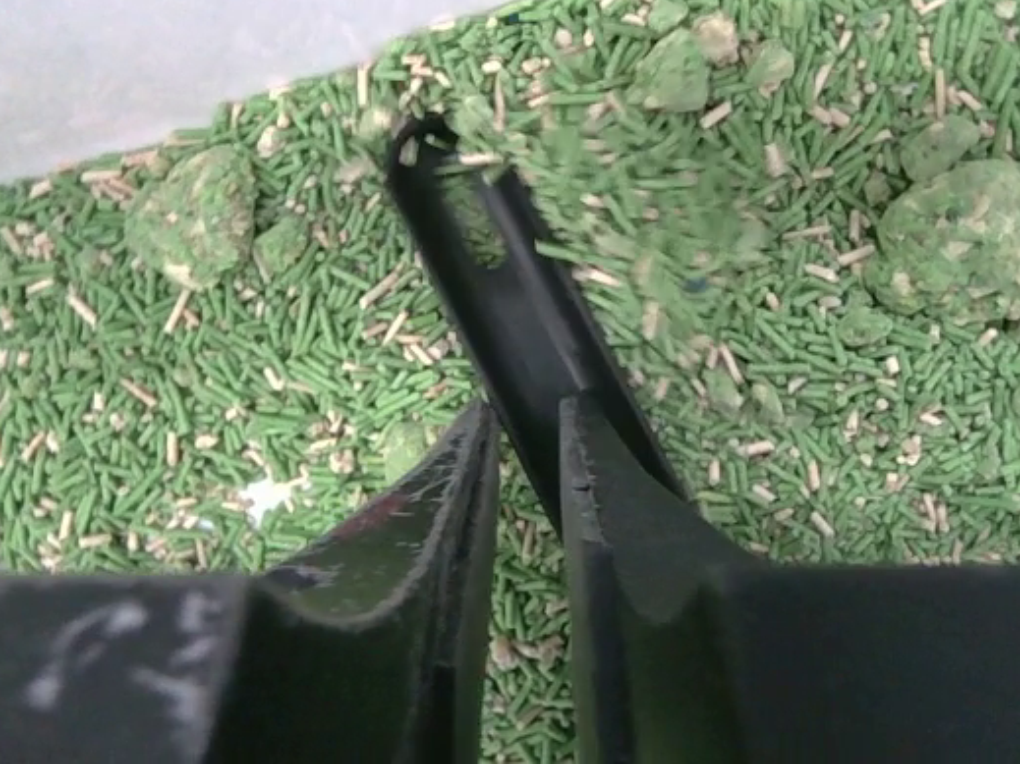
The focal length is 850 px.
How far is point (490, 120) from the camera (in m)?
0.146
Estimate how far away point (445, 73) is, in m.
0.147
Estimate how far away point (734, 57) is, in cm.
14.3
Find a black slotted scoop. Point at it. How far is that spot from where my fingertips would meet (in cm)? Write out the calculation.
Where the fingertips would meet: at (533, 415), depth ≈ 14.9 cm
Black slotted scoop: at (511, 301), depth ≈ 14.8 cm
Ahead = object depth − fingertip depth = 14.8 − 14.9 = -0.1 cm
Right of the fingertips ≈ -0.4 cm
Down from the fingertips ≈ -2.0 cm
Total distance = √(ahead² + right² + down²) = √((-0.1)² + (-0.4)² + (-2.0)²) = 2.0 cm
